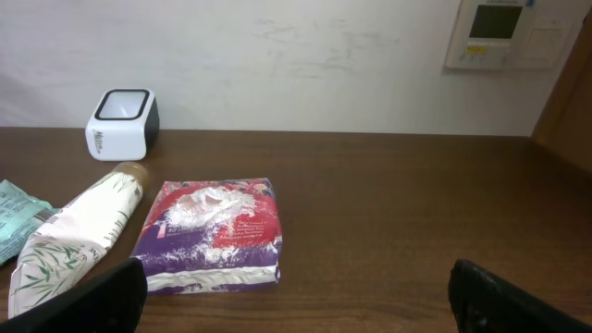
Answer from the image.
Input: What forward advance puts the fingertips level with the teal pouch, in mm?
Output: 192 mm
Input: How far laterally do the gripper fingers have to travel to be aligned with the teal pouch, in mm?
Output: left: 285 mm
